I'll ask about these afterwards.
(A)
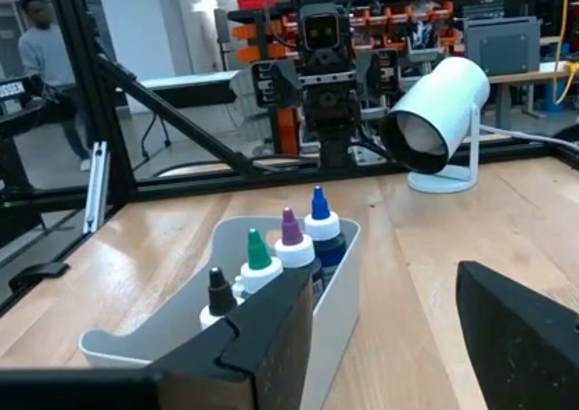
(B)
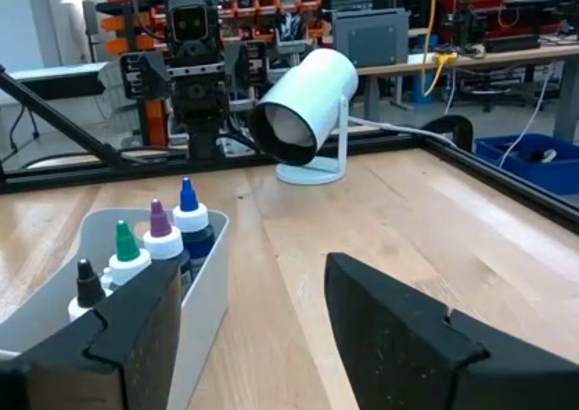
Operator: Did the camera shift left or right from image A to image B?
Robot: right
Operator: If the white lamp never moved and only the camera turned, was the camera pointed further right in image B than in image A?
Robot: yes
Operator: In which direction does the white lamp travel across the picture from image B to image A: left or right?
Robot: right
